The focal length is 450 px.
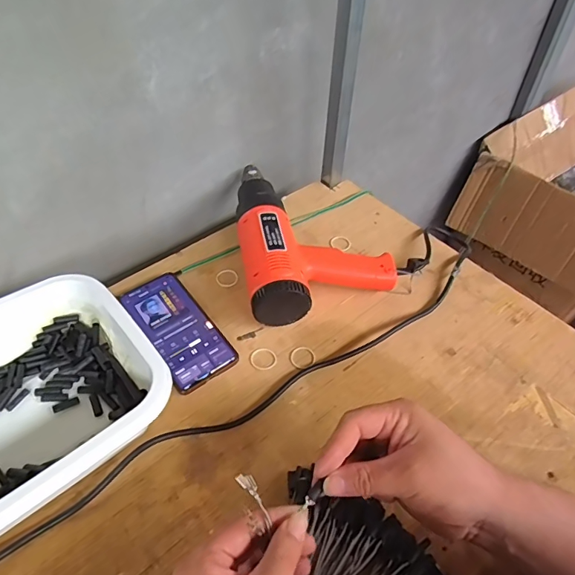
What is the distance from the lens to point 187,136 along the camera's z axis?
2.003 ft

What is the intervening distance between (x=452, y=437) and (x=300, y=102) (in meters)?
0.564

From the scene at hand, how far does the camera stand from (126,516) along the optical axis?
0.404m

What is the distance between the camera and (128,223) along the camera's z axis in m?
0.619

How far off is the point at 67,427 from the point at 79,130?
0.327m

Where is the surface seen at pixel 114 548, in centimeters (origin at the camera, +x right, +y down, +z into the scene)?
(-15.0, 22.6, 38.7)

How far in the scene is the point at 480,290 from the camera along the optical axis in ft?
1.928

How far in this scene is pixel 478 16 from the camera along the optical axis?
0.966 m

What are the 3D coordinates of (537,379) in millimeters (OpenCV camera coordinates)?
(281, 103, 501)

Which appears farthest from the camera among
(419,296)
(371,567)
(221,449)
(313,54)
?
(313,54)

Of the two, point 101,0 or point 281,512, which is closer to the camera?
point 281,512

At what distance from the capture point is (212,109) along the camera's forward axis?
0.614m

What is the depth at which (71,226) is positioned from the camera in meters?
0.561

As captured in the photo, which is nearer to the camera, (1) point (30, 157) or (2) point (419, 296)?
(1) point (30, 157)

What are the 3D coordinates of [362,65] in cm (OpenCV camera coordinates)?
(13.1, -39.1, 78.4)

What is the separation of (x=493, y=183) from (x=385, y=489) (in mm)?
1110

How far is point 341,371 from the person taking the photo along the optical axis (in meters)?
0.505

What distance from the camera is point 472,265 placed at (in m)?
0.622

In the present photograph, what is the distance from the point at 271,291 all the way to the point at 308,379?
0.106 metres

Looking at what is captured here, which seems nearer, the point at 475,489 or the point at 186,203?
the point at 475,489

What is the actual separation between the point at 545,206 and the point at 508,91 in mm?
375

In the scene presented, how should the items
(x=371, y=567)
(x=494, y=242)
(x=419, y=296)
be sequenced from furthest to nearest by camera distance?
(x=494, y=242)
(x=419, y=296)
(x=371, y=567)

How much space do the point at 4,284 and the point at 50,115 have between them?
0.209 metres
